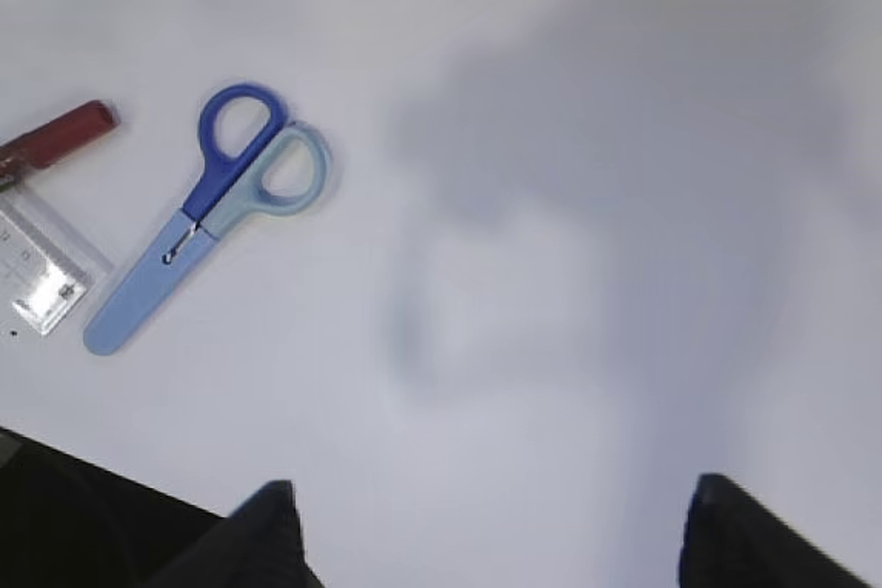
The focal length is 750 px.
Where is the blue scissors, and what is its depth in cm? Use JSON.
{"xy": [231, 191], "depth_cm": 28.7}
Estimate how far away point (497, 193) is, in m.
0.291
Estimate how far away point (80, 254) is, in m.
0.300
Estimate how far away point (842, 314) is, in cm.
29.5
